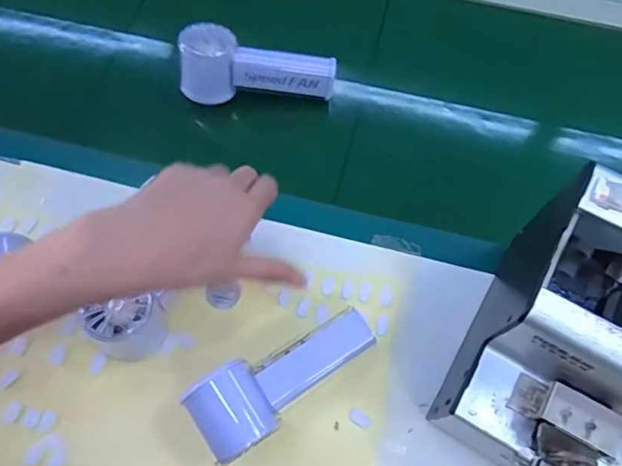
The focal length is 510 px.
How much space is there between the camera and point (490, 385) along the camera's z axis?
1.106 feet

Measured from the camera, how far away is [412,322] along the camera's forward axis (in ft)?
1.409

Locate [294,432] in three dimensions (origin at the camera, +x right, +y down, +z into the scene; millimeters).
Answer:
(-13, 158, 397)

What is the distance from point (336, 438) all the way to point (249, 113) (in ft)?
1.119

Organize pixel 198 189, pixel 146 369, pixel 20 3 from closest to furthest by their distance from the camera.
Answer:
1. pixel 198 189
2. pixel 146 369
3. pixel 20 3

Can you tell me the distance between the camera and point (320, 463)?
0.392 m

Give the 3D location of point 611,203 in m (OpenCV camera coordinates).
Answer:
(0.185, -0.018, 0.315)

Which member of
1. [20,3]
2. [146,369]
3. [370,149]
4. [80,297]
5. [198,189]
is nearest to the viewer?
[80,297]

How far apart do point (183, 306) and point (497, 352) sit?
24.8cm

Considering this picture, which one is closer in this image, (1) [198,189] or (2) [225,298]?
(1) [198,189]

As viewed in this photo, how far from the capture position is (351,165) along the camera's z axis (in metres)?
0.508

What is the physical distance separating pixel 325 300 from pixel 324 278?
0.060 ft

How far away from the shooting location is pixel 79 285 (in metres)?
0.276

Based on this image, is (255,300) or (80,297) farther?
(255,300)

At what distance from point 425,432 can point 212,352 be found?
0.183m

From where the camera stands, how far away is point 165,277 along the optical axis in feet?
0.978

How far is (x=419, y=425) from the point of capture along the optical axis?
400mm

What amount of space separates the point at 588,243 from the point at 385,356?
0.174 meters

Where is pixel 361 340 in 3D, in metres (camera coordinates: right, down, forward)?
(0.039, 0.085, 0.398)

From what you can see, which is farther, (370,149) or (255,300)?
(370,149)

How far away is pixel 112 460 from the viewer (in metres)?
0.383

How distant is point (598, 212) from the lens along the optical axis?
31.6cm

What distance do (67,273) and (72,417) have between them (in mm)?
184
